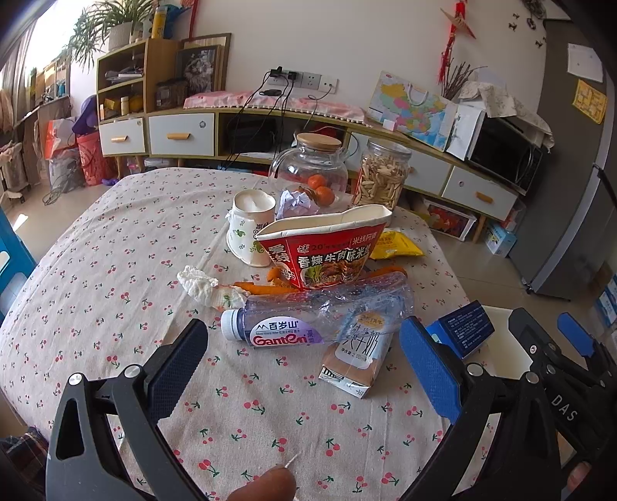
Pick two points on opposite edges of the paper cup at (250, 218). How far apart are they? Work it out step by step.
Physical span ≈ 10.5 cm
Edge pixels: (246, 264), (254, 185)
Apparent span = √((254 - 246)² + (264 - 185)²) = 79 px
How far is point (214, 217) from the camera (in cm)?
37.3
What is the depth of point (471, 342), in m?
0.208
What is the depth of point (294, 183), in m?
0.421
